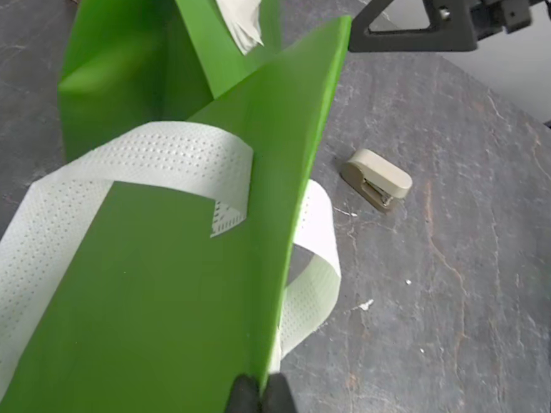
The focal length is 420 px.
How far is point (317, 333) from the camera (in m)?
0.35
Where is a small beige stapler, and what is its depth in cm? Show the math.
Pixel: (372, 175)
Endpoints: (352, 156), (400, 198)
Size in the image = √((400 - 352)² + (198 - 156)²) = 64 px
Physical size ≈ 6.1 cm
Distance from the camera = focal length · physical size / size in the image = 420 · 6.1 / 64 = 40.0 cm
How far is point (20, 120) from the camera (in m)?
0.37
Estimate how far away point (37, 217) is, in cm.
15.4
